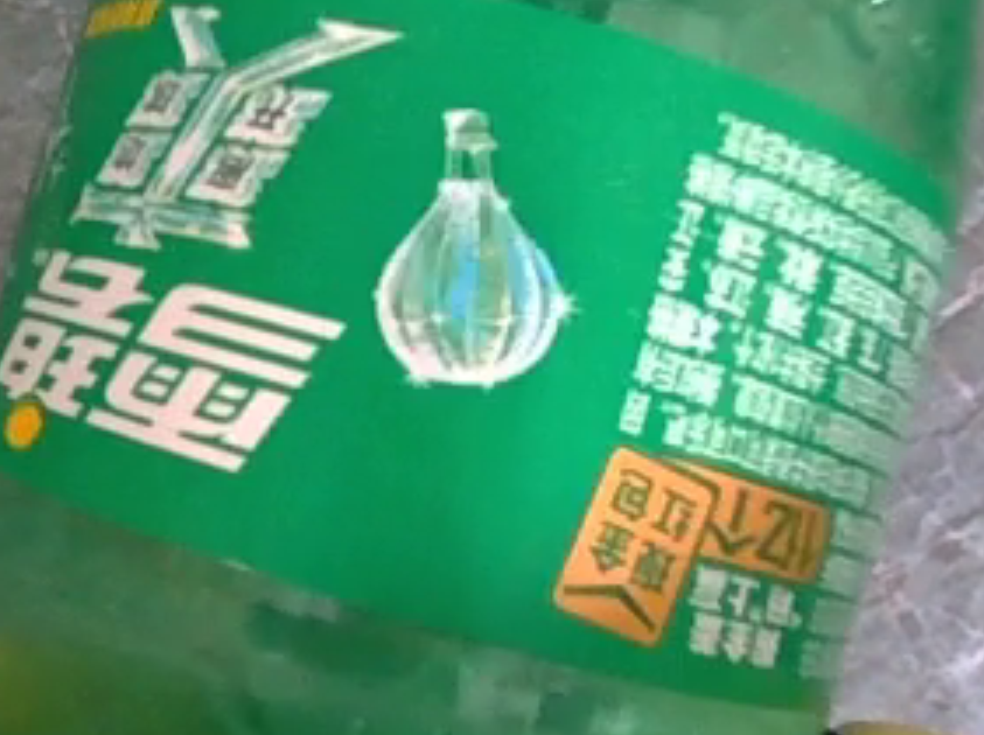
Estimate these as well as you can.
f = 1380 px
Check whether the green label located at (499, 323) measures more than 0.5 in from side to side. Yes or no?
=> Yes.
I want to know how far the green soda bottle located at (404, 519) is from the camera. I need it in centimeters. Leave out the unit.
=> 6.8
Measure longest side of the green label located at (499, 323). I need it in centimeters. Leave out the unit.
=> 5.3
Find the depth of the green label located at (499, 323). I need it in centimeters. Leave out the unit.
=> 6.9
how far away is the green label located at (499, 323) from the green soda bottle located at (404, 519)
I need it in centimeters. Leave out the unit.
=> 1.1
